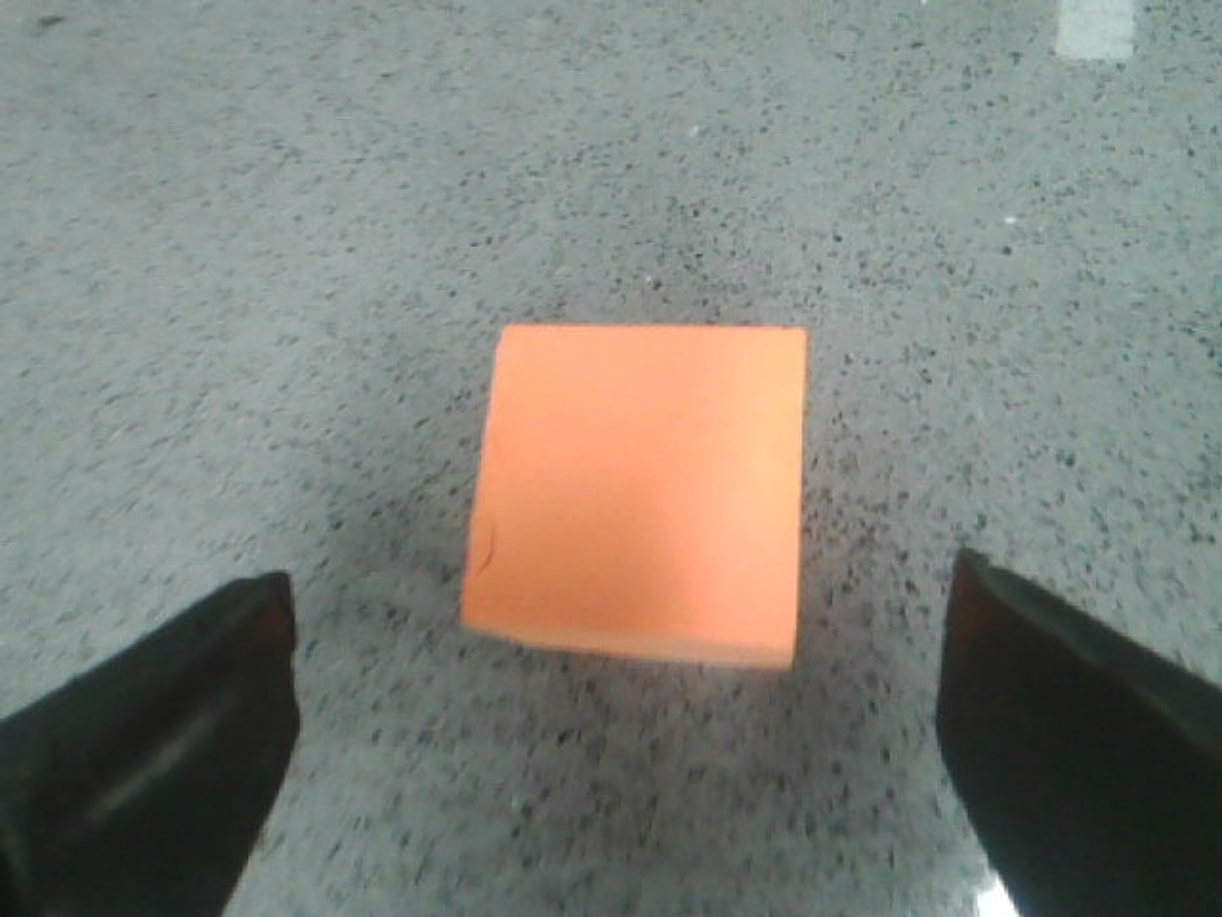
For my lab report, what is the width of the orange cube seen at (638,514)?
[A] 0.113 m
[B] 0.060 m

B

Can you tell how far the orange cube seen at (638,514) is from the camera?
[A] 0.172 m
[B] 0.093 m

A

